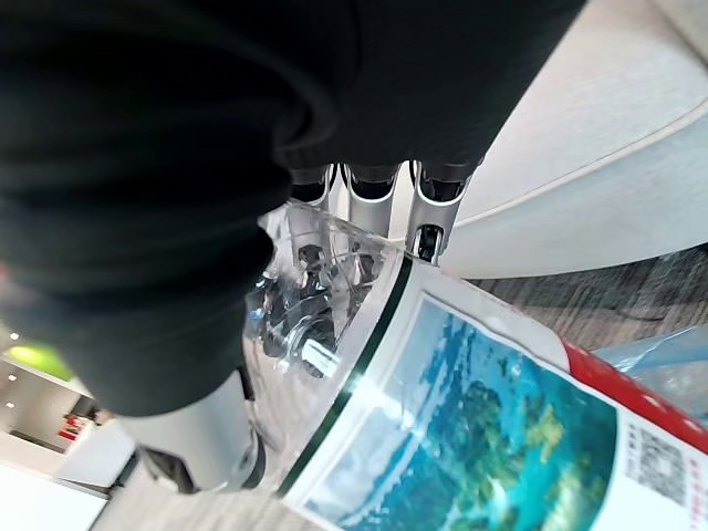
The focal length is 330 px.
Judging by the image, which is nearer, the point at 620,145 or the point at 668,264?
the point at 620,145

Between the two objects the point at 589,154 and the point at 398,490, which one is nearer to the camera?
the point at 398,490

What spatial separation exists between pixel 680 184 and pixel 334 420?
31.2 centimetres

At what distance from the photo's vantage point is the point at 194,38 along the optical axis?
1.51 inches

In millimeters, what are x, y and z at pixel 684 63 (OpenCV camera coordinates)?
(192, -122, 182)

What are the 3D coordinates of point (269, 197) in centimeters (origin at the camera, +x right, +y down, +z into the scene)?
(-1.3, -1.4, 5.6)

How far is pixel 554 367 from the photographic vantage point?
0.307 feet

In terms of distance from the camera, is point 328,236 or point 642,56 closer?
point 328,236

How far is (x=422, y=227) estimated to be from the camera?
141mm

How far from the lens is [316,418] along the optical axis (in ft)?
0.279

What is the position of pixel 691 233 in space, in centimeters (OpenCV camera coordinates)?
(29.3, -3.8, 27.7)

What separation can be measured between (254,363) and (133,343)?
0.041m

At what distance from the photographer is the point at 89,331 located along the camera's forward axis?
0.050m

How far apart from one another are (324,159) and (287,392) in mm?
59

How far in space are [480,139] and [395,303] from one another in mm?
46

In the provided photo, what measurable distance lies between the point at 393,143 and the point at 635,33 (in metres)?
0.223

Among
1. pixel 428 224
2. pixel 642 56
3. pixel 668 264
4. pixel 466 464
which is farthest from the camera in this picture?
pixel 668 264

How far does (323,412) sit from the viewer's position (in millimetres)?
85

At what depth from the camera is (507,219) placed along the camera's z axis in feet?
1.038

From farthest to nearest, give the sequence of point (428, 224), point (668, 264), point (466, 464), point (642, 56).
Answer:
point (668, 264) > point (642, 56) > point (428, 224) > point (466, 464)

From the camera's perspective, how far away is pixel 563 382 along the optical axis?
0.300 feet

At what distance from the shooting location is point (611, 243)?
30.6 cm
